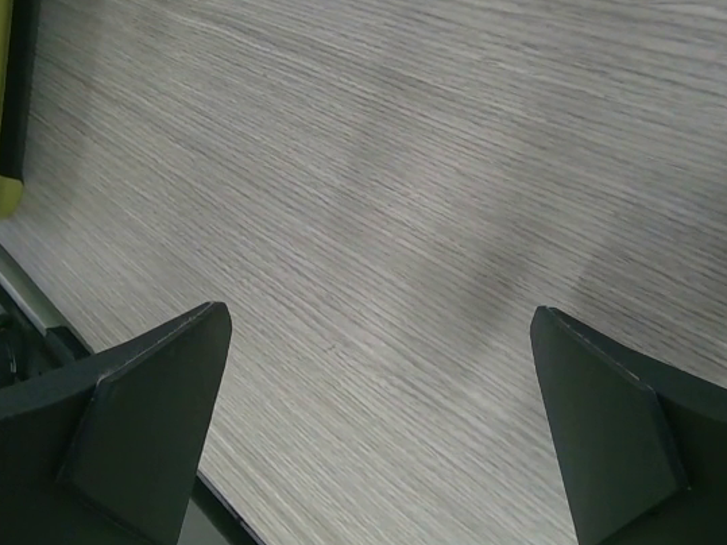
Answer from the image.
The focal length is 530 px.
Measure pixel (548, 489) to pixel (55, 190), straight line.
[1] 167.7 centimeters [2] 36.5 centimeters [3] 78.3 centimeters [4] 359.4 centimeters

2

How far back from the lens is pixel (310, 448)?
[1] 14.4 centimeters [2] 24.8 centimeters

2

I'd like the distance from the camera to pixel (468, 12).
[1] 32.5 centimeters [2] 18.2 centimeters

2

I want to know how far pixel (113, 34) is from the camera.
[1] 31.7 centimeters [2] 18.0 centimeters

1

